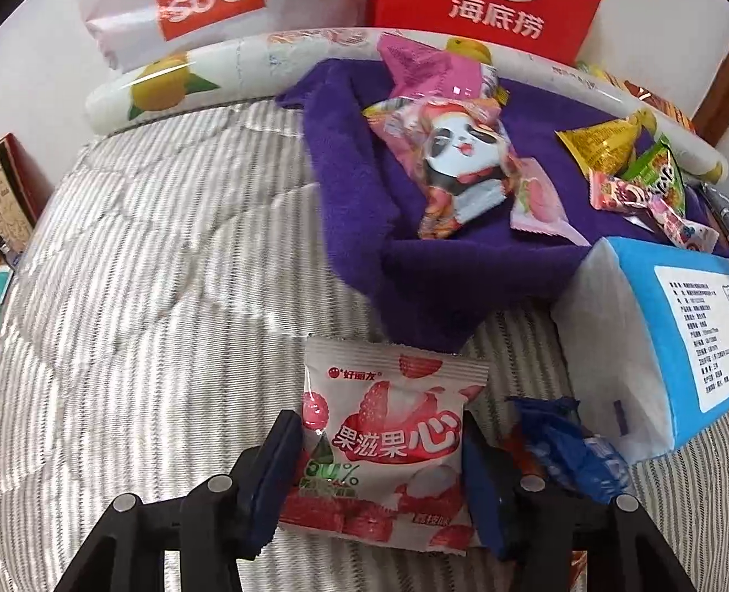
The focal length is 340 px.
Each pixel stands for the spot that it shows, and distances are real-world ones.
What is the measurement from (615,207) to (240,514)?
0.910ft

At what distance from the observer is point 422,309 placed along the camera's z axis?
4.78 inches

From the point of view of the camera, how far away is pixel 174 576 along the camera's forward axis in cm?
8.1

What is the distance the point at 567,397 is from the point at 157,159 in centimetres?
29.8

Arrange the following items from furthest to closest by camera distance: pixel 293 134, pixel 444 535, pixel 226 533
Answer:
pixel 293 134 → pixel 444 535 → pixel 226 533

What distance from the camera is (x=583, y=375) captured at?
126 mm

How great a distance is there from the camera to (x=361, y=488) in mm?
90

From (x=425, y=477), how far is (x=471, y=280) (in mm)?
71

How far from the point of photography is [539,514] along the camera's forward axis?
0.183 feet

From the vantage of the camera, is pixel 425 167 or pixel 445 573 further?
pixel 425 167

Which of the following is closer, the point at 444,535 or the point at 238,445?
the point at 444,535

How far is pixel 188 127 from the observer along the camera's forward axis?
226mm

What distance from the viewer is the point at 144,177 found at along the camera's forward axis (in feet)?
0.637

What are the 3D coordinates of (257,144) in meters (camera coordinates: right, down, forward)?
(-0.074, -0.106, 0.211)

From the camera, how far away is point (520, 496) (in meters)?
0.063

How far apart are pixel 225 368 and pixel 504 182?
153 millimetres

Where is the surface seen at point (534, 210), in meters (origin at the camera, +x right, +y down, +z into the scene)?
(0.084, -0.045, 0.151)

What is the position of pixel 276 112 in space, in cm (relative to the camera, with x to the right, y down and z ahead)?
(-7.0, -14.8, 23.7)

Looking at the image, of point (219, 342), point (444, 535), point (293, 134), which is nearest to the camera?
point (444, 535)

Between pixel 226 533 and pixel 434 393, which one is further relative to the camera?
pixel 434 393

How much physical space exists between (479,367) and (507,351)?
0.042m

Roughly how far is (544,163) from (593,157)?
0.050 metres

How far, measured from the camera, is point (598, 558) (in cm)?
4.6
